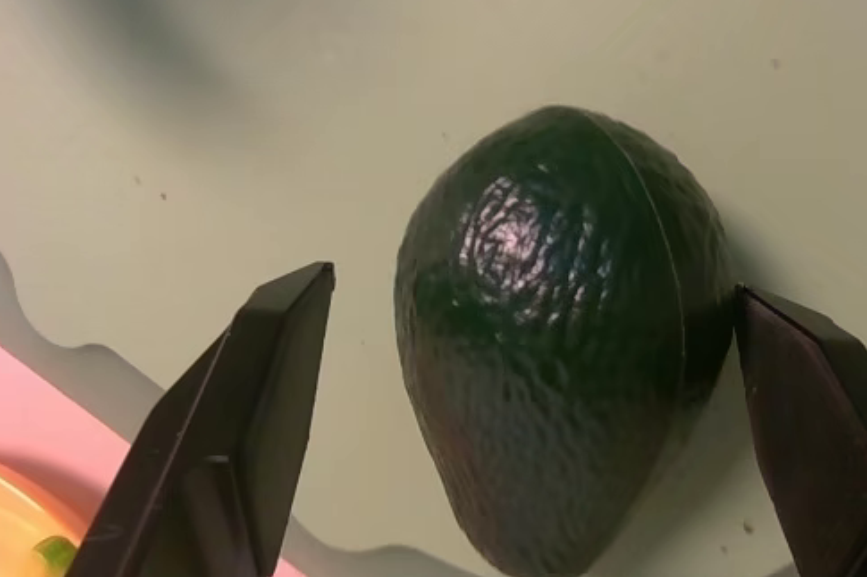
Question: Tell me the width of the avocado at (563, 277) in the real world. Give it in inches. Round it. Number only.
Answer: 2

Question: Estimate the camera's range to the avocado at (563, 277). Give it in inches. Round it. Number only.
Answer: 4

